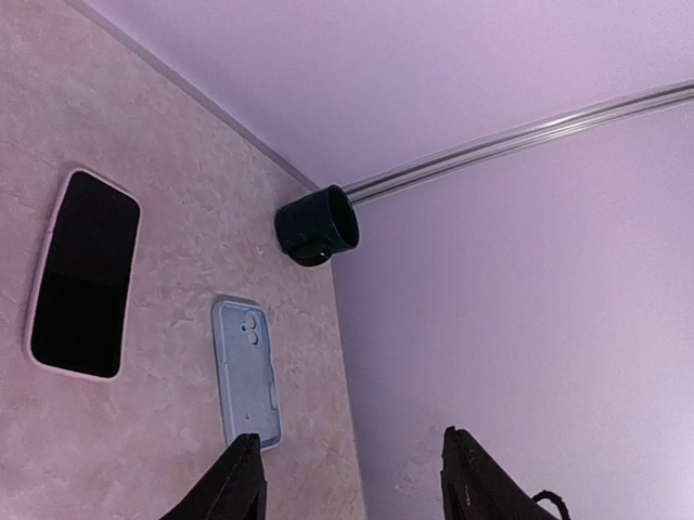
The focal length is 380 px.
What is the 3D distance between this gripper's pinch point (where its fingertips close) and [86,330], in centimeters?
21.3

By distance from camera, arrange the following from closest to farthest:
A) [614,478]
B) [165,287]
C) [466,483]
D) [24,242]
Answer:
[466,483] → [24,242] → [165,287] → [614,478]

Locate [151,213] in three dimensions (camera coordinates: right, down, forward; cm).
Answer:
(-17.6, -4.2, 31.1)

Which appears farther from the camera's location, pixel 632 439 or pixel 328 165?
pixel 328 165

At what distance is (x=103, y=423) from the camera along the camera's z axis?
0.696 ft

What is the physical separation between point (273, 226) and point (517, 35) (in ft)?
1.363

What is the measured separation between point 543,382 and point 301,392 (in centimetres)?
35.6

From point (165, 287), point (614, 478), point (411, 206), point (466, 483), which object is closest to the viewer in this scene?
point (466, 483)

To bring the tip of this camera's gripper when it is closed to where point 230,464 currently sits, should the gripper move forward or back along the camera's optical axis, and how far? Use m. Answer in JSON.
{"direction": "back", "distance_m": 0.019}

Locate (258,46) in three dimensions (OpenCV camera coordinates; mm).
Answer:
(-104, -250, 390)

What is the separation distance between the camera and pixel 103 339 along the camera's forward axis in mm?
224

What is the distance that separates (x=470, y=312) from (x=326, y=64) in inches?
16.73

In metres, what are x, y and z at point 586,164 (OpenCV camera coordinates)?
(0.409, -0.166, 0.558)

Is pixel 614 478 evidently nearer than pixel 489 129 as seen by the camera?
Yes

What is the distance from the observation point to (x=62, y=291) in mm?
204

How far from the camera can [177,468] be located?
0.254 metres

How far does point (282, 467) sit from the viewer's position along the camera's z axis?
1.211 ft

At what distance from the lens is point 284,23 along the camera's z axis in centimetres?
36.6

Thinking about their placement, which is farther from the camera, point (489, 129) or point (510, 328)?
point (489, 129)

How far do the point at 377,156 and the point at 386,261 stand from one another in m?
0.186

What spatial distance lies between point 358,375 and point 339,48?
510 mm

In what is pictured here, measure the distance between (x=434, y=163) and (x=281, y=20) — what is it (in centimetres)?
39.2

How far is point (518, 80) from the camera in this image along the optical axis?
0.491 m

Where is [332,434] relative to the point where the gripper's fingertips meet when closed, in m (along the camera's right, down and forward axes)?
(-0.023, 0.185, 0.388)

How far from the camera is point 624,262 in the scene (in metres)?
0.493

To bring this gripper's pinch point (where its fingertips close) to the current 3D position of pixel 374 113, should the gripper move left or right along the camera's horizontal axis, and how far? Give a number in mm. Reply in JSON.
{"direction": "right", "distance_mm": 38}

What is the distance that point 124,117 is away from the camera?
0.983ft
